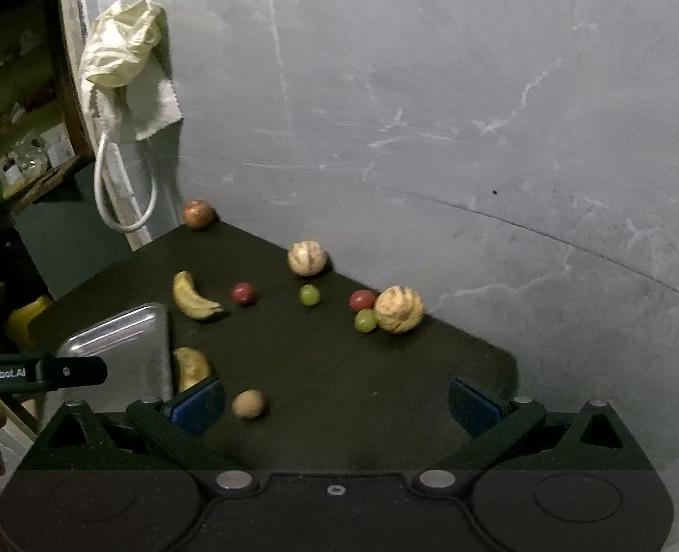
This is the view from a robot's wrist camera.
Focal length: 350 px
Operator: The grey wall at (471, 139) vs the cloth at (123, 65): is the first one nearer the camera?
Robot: yes
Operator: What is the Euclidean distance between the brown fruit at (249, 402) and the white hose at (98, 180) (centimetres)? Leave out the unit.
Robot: 66.4
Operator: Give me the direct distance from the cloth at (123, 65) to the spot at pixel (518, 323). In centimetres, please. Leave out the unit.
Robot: 74.2
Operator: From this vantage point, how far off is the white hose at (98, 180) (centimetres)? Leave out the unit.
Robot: 63.1
